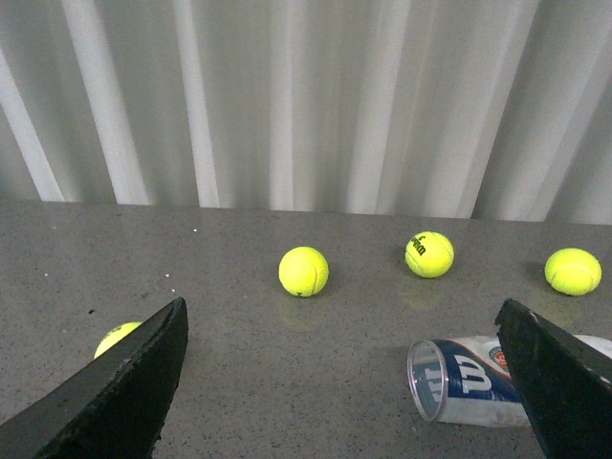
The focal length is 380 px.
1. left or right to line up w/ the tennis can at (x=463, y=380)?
right
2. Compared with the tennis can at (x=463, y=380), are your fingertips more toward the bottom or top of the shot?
top
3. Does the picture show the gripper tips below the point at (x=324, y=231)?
yes
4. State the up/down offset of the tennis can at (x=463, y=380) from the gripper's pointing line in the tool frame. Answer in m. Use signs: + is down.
+0.185
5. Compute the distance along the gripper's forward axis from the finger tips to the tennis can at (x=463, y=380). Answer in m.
0.129
